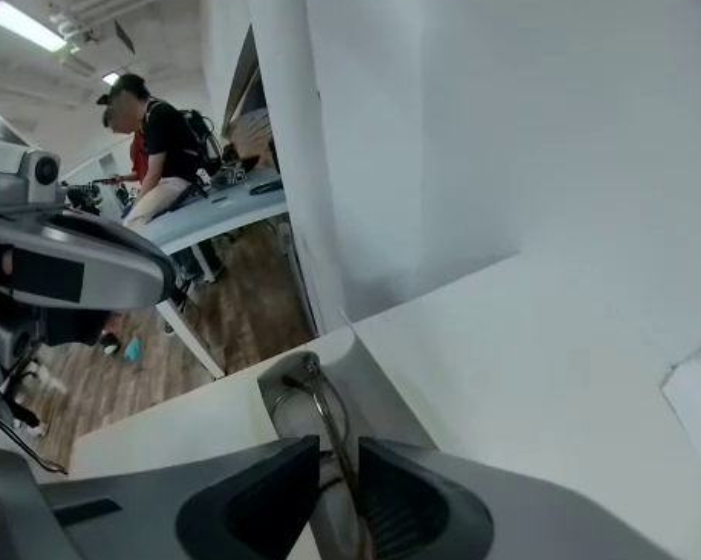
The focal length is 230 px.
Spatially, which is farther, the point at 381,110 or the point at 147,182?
the point at 147,182

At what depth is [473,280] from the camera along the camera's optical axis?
10.38 inches

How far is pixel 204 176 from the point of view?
1251 millimetres

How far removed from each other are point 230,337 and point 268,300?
0.364m

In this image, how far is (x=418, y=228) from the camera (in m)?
0.505

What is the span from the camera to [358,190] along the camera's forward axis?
409 millimetres

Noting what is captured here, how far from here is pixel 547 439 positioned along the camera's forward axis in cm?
11.1

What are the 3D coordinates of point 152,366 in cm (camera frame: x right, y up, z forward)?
(-132.4, -52.2, 117.2)

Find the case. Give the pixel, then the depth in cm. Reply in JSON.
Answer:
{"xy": [265, 381], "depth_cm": 15.2}

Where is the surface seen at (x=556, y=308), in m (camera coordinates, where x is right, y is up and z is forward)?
(0.237, -0.023, 0.216)

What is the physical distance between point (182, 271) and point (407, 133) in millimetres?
2026

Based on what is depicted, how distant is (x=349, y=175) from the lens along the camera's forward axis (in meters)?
0.389

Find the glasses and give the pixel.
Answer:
(314, 387)

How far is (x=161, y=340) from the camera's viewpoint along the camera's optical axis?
1357 millimetres

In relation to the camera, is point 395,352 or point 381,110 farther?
point 381,110

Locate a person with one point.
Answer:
[155, 143]

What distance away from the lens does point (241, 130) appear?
184.0 cm

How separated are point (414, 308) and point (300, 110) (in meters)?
0.404

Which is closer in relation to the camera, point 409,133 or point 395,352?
point 395,352

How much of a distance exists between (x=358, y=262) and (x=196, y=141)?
1.380 m
